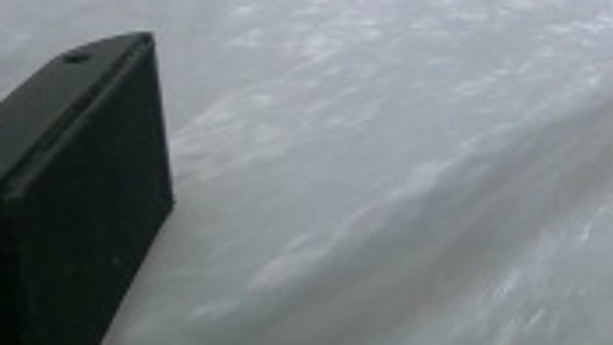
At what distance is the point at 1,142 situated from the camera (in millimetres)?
82

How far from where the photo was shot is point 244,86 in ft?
0.512

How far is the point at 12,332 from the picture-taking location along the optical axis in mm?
80

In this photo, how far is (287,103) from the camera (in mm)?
153

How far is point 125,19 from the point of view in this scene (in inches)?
6.60
